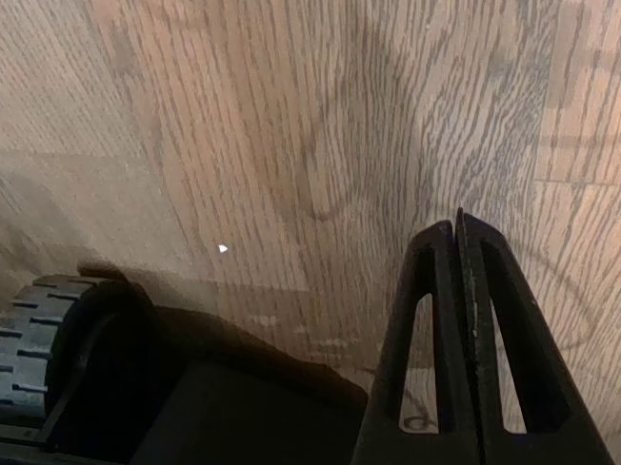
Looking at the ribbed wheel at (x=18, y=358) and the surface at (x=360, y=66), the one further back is the ribbed wheel at (x=18, y=358).
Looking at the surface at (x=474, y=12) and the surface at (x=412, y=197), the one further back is the surface at (x=412, y=197).
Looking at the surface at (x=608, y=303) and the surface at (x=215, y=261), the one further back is the surface at (x=215, y=261).
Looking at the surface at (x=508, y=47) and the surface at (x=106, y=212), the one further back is the surface at (x=106, y=212).
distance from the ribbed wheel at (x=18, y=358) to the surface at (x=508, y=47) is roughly 38cm
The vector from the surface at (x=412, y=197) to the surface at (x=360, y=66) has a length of 10cm.
